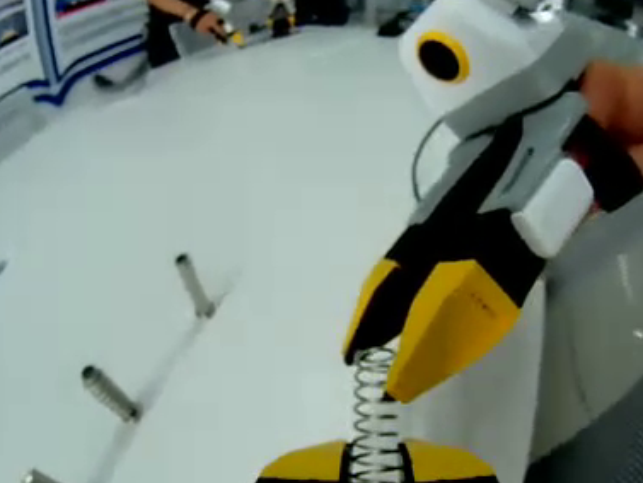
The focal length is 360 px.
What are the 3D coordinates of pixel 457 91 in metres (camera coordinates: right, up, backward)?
(0.059, 0.069, -0.145)

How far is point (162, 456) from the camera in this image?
183mm

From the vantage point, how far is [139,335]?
10.08 inches

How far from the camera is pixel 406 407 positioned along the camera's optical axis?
20.2cm

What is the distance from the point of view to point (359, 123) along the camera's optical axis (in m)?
0.526

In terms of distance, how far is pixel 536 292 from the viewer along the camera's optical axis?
26.1 cm

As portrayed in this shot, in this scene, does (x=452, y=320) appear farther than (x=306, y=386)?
No

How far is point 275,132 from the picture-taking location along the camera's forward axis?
517 mm

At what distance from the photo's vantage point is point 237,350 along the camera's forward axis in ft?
0.797

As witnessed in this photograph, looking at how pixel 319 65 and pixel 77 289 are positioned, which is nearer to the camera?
pixel 77 289

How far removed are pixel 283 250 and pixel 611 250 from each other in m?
0.284

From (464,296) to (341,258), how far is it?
20.8 centimetres

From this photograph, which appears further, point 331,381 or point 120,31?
point 120,31

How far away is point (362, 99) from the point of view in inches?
24.13

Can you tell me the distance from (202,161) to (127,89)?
1.929ft

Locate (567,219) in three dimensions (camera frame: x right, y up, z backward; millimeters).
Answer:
(80, 9, -99)

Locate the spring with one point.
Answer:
[369,401]

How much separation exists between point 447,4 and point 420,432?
225mm
